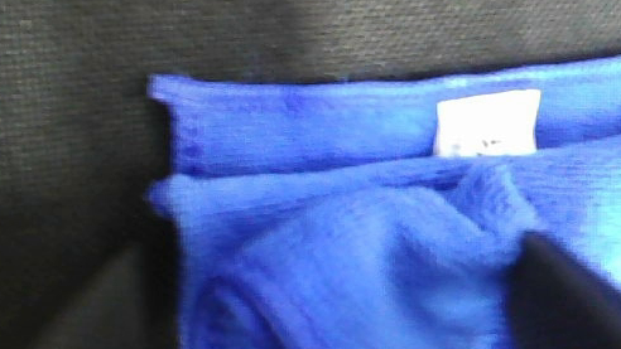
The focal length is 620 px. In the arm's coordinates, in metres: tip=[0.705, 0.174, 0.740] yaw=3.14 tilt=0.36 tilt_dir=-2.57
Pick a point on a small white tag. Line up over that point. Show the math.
Small white tag: pixel (489, 124)
Spot straight below the gripper: (321, 280)
Gap right in the image ≈ 0.039 m
Gap up in the image ≈ 0.028 m
Image right, in the arm's axes = (cos(yaw), sin(yaw)) = (cos(3.14), sin(3.14)) = (-1.000, 0.002)
Image up, in the arm's axes = (-sin(yaw), cos(yaw)) = (-0.002, -1.000)
Move = gap right · image right + gap up · image up = 0.039 · (-1.000, 0.002) + 0.028 · (-0.002, -1.000) = (-0.039, -0.028) m
Target = tip + move = (0.705, 0.174) + (-0.039, -0.028) = (0.666, 0.146) m
Length of the move = √((-0.039)² + (-0.028)²) = 0.048 m
Lined up before the move (within 0.02 m)? 0.048 ≥ 0.02, so no
